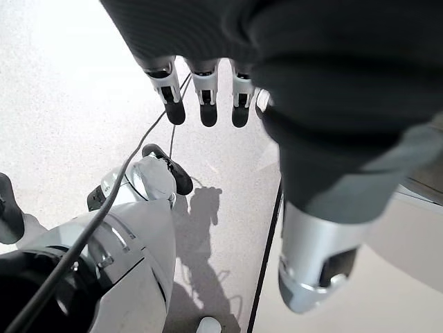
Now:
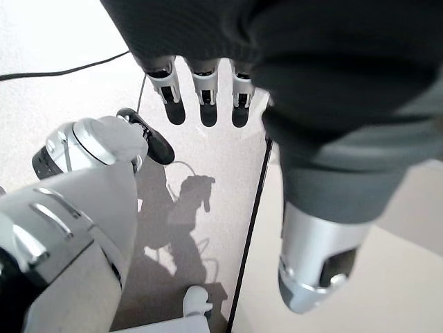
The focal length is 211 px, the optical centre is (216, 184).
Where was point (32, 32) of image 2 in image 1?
[74, 80]
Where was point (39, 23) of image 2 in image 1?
[80, 72]
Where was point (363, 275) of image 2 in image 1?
[384, 319]
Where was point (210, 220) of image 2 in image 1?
[225, 248]
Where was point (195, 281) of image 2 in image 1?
[208, 311]
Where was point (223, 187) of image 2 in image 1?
[238, 216]
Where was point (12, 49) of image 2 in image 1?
[56, 94]
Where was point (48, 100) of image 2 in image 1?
[83, 138]
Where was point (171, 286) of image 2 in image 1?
[184, 316]
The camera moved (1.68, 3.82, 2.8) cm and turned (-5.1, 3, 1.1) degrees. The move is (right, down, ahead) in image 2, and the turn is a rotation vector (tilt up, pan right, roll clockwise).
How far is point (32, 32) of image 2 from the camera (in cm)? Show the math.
Match in image 1: (74, 80)
Lens distortion: small
Without the rotation = (74, 80) rotated by (5.1, -3, -1.1) degrees = (47, 54)
Disparity in y = 54 - 32 = 22 px
Pixels from centre = 54 - 184 = -130 px
Depth = (focal length × move down - pixels from centre × move ahead) / disparity = (211 × 3.82 - (-130) × 2.8) / 22 = (806.02 - (-364)) / 22 = 1170.02 / 22 = 53.2 cm
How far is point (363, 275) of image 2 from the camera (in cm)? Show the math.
Match in image 1: (384, 319)
Lens distortion: small
Without the rotation = (384, 319) rotated by (5.1, -3, -1.1) degrees = (361, 287)
Disparity in y = 287 - 275 = 12 px
Pixels from centre = 287 - 184 = 103 px
Depth = (focal length × move down - pixels from centre × move ahead) / disparity = (211 × 3.82 - 103 × 2.8) / 12 = (806.02 - 288.4) / 12 = 517.62 / 12 = 43.1 cm
